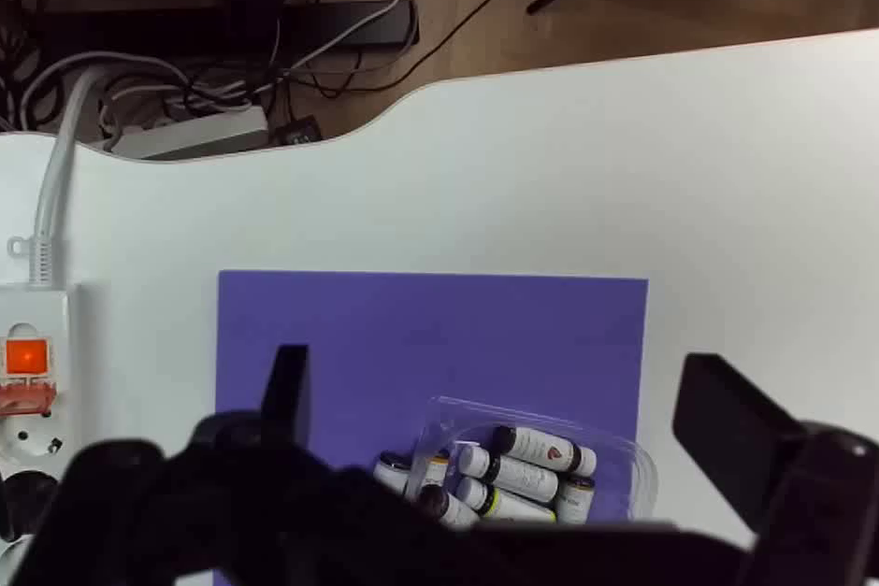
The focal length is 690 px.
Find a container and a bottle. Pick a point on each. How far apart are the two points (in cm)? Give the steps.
Container: pixel (463, 421), depth ≈ 50.8 cm
Bottle: pixel (500, 471), depth ≈ 49.6 cm
Gap across the image ≈ 4.2 cm
Depth gap = 50.8 - 49.6 = 1.2 cm
Distance = √(gap across the image² + depth gap²) = √(4.2² + 1.2²) = 4.4 cm
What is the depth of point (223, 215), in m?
0.451
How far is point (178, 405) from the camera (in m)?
0.459
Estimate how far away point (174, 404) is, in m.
0.458
